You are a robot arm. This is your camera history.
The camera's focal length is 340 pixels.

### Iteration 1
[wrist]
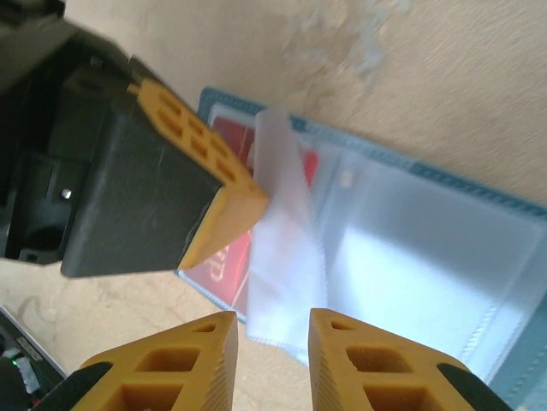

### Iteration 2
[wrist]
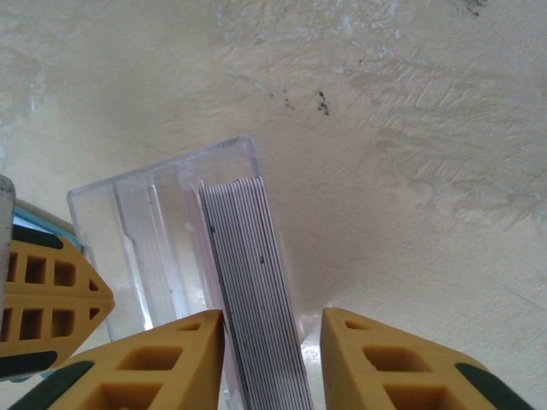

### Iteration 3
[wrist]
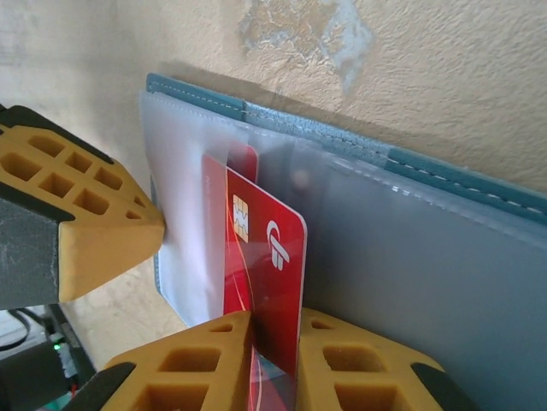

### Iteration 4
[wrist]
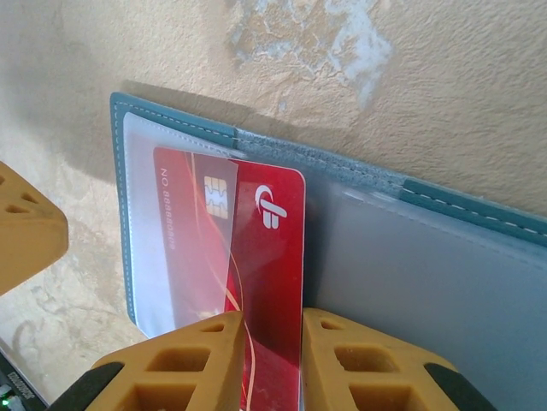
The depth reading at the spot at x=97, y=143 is 0.139 metres.
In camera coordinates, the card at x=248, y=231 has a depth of 0.087 metres.
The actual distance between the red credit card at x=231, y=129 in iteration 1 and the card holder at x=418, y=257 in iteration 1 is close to 0.094 metres.
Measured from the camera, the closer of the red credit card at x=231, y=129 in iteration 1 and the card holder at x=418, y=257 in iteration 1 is the card holder.
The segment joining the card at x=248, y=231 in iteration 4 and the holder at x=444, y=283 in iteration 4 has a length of 0.047 metres.
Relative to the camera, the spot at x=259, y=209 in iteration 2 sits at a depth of 0.091 metres.
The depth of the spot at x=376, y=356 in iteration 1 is 0.073 metres.
